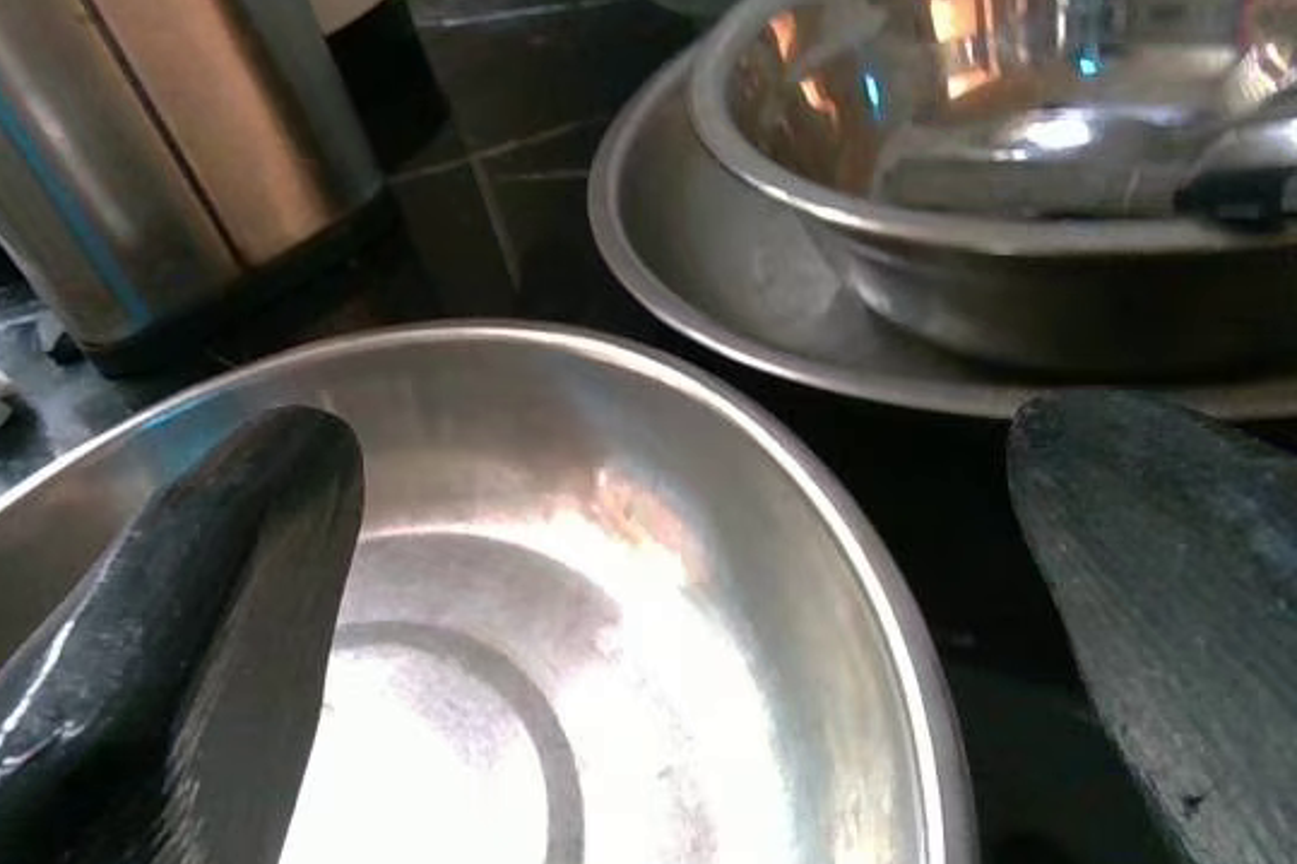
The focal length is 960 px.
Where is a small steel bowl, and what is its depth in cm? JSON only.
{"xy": [1004, 49], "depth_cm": 20.1}
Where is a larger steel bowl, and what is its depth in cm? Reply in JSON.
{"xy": [636, 754], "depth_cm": 14.2}
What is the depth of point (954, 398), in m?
0.128
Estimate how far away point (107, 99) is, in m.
0.247
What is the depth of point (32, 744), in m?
0.055
